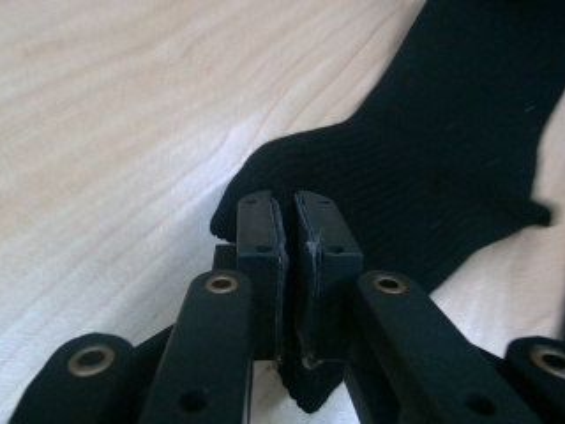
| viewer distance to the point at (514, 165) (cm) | 18.3 |
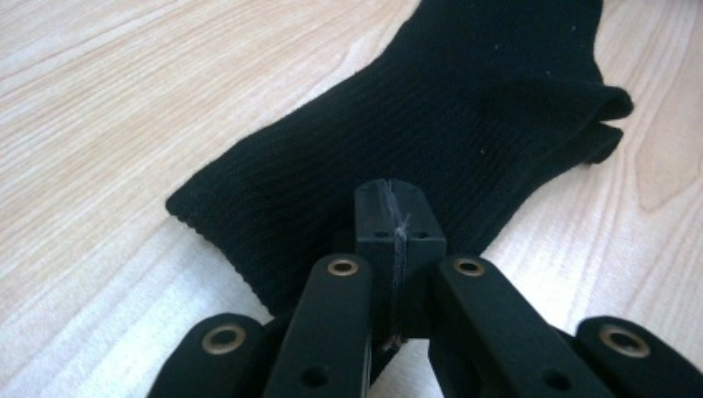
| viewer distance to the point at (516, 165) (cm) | 11.1 |
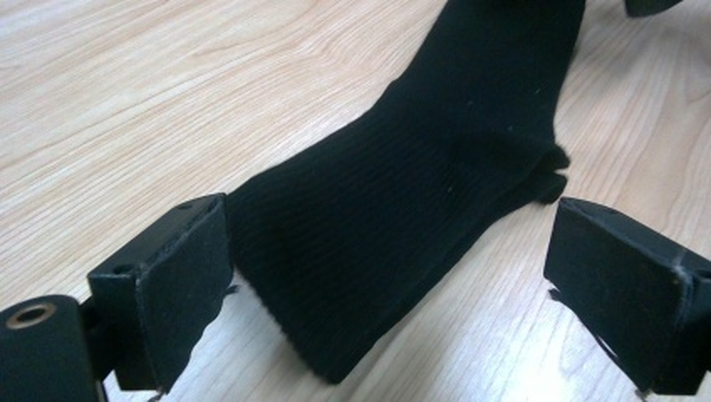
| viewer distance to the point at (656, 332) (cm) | 6.1 |
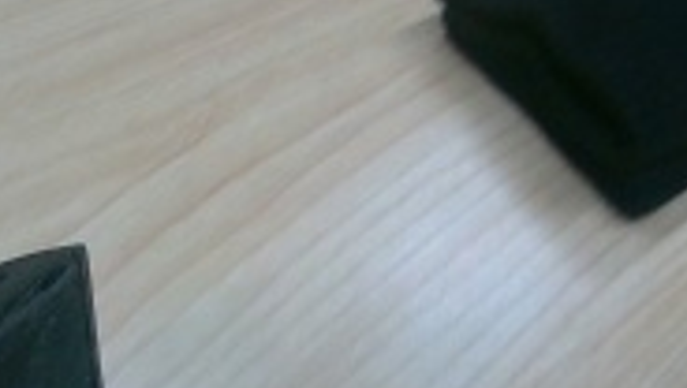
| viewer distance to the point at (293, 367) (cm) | 14.7 |
